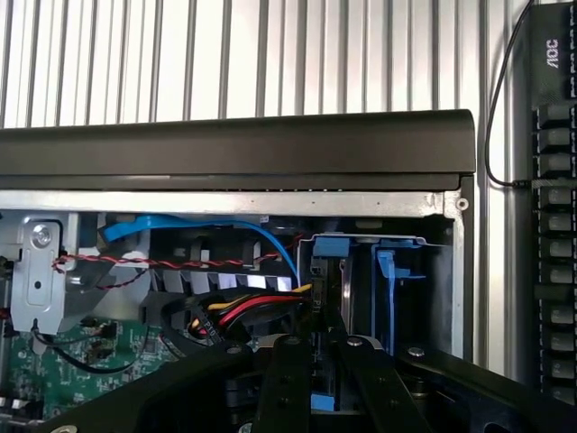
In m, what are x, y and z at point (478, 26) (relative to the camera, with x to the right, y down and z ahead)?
(0.172, -0.175, 0.317)

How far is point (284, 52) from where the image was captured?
353mm

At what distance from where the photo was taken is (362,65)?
1.103 feet

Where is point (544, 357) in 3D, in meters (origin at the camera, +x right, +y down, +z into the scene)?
(0.190, 0.102, 0.260)

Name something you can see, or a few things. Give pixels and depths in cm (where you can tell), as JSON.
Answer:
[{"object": "blue plastic bracket", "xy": [331, 244], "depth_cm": 16.9}, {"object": "disk", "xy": [326, 280], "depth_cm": 17.3}, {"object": "blue cable", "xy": [169, 222]}]

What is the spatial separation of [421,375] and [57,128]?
0.214 meters

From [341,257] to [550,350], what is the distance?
0.206m

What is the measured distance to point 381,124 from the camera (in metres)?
0.155

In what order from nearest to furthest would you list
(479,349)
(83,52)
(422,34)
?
1. (479,349)
2. (422,34)
3. (83,52)

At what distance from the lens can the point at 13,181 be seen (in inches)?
7.69

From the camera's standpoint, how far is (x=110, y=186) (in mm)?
182

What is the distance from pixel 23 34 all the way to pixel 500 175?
0.547 metres

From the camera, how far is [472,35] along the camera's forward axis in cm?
31.8

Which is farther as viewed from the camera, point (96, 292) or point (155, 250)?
point (96, 292)

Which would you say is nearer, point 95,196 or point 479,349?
point 95,196

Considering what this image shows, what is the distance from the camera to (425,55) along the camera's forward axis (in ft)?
1.066

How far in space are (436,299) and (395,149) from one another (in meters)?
0.090

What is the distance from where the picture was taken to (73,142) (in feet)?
0.614
